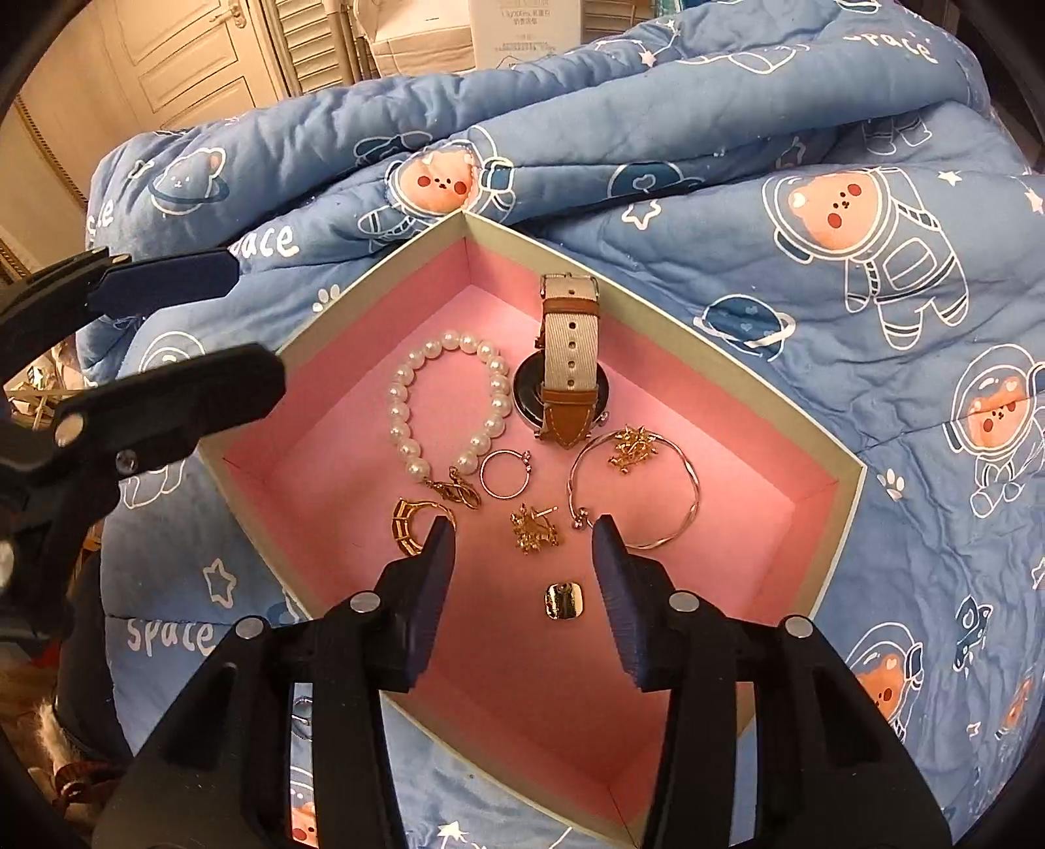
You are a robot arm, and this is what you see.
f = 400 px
**Question:** Would a 0.03 meters gap between the fingers be wide enough for the brown-strap watch? Yes or no?
**Answer:** yes

**Question:** what's the camera-frame offset from the brown-strap watch at column 567, row 337 to the pink box at column 531, row 697 (left/right, up/down, forward/back)? I need it in m.
**Answer:** left: 0.010 / down: 0.126 / forward: 0.002

